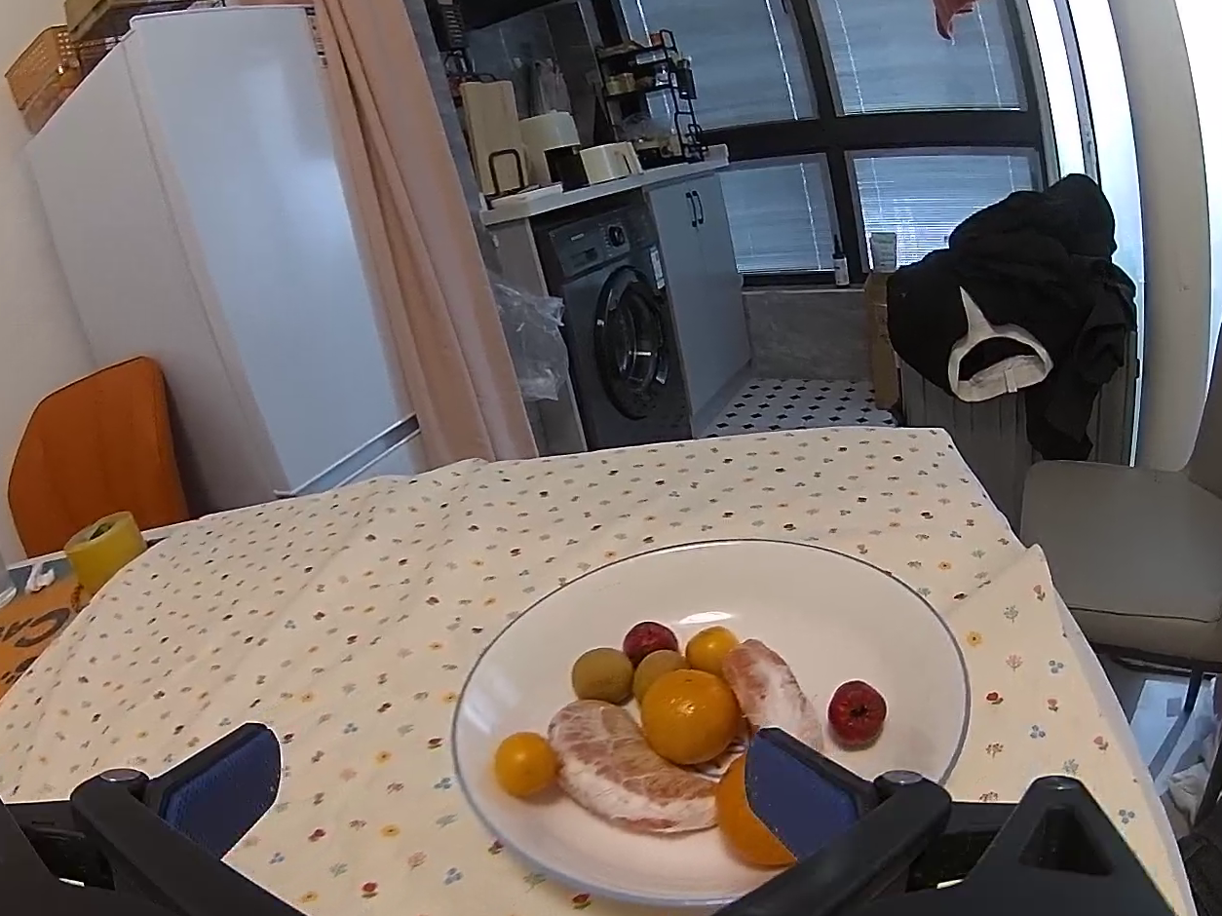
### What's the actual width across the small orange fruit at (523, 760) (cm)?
2.4 cm

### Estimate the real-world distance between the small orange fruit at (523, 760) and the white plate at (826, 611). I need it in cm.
15.8 cm

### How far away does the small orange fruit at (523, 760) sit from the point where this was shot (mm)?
265 mm

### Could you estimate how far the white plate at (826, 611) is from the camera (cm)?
31.4 cm

